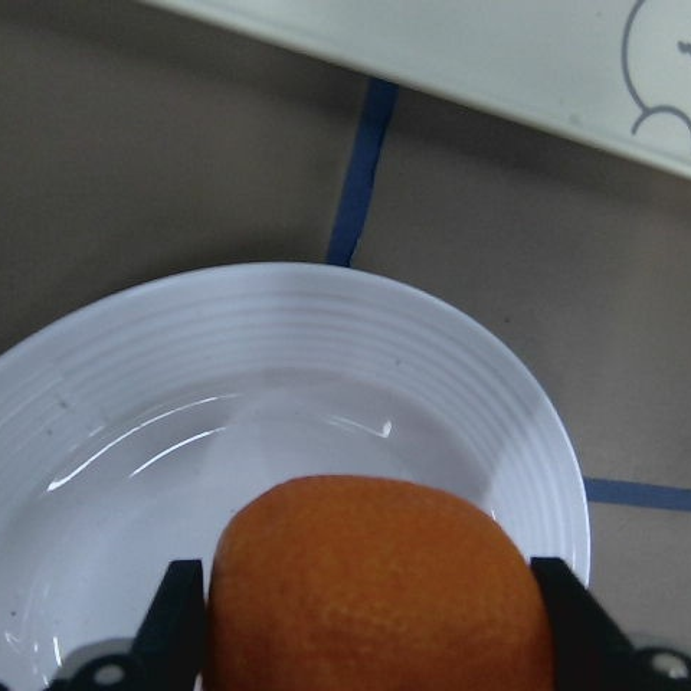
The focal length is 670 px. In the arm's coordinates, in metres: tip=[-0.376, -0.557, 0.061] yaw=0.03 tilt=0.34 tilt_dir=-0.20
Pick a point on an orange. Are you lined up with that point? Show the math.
Orange: pixel (369, 583)
Spot straight below the gripper: (284, 487)
Error right in the image ≈ -0.010 m, ignoring height (the point only appears right of the landing spot because of the viewpoint)
Error up in the image ≈ 0.019 m, ignoring height (the point only appears below the landing spot because of the viewpoint)
Image right, in the arm's axes = (cos(yaw), sin(yaw)) = (cos(0.03), sin(0.03)) = (1.000, 0.030)
Image up, in the arm's axes = (-sin(yaw), cos(yaw)) = (-0.030, 1.000)
Move = error right × image right + error up × image up = -0.010 × (1.000, 0.030) + 0.019 × (-0.030, 1.000) = (-0.011, 0.019) m
Goal = tip + move = (-0.376, -0.557) + (-0.011, 0.019) = (-0.387, -0.538) m
Distance to move = √((-0.011)² + 0.019²) = 0.022 m
Lined up (within 0.02 m)? 0.022 ≥ 0.02, so no
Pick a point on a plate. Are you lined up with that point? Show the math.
Plate: pixel (13, 540)
Spot straight below the gripper: (284, 487)
Error right in the image ≈ -0.080 m
Error up in the image ≈ 0.007 m, ignoring height (the point only appears below the landing spot because of the viewpoint)
Image right, in the arm's axes = (cos(yaw), sin(yaw)) = (cos(0.03), sin(0.03)) = (1.000, 0.030)
Image up, in the arm's axes = (-sin(yaw), cos(yaw)) = (-0.030, 1.000)
Move = error right × image right + error up × image up = -0.080 × (1.000, 0.030) + 0.007 × (-0.030, 1.000) = (-0.080, 0.005) m
Goal = tip + move = (-0.376, -0.557) + (-0.080, 0.005) = (-0.456, -0.552) m
Distance to move = √((-0.080)² + 0.005²) = 0.080 m
Lined up (within 0.02 m)? 0.080 ≥ 0.02, so no
